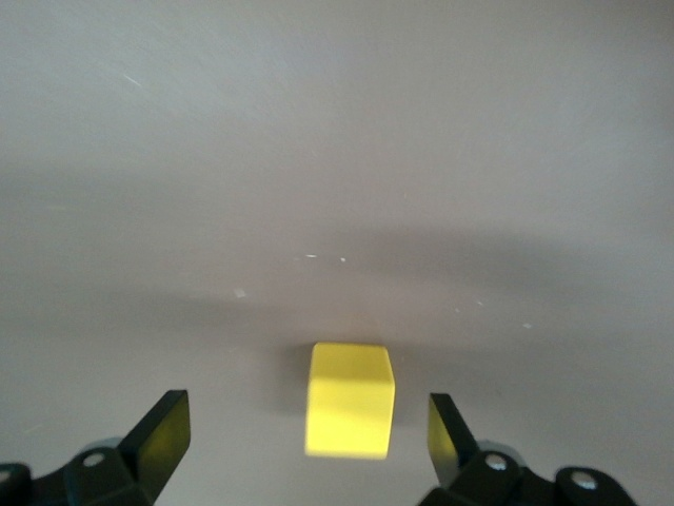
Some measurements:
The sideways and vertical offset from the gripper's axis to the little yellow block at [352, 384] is 1.9 centimetres right and 2.2 centimetres down.
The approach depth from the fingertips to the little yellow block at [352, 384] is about 6.6 centimetres.
